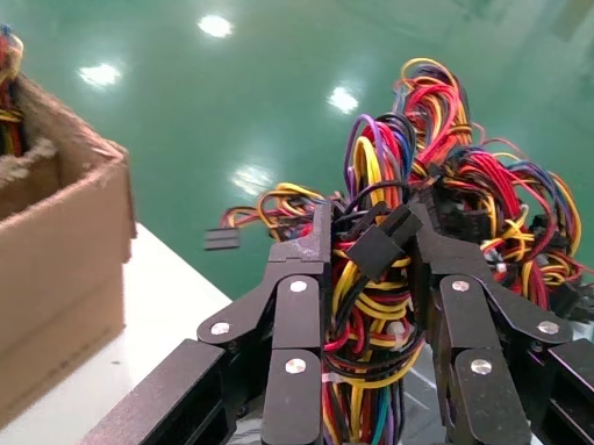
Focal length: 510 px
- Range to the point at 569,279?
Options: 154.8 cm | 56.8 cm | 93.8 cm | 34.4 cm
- 34.4 cm
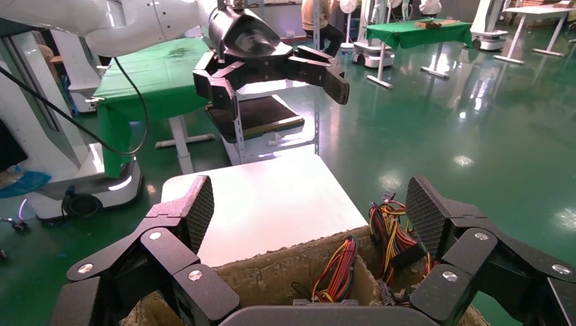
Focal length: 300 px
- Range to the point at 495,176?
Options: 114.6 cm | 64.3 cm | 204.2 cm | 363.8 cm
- 204.2 cm
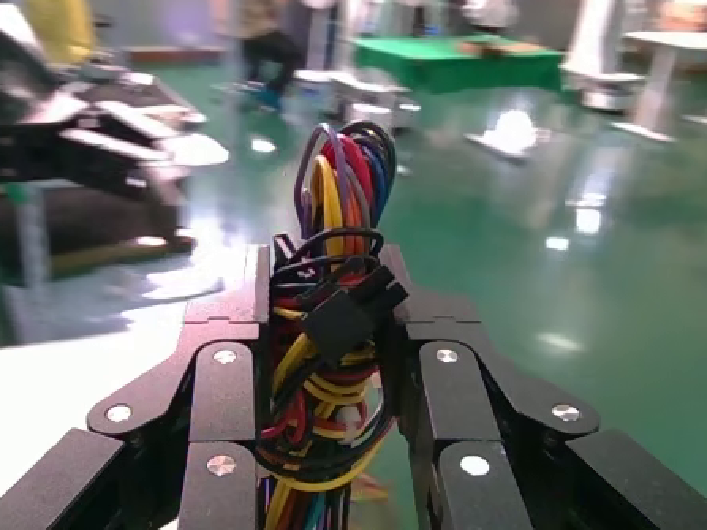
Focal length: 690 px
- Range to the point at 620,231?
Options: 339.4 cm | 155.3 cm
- 339.4 cm
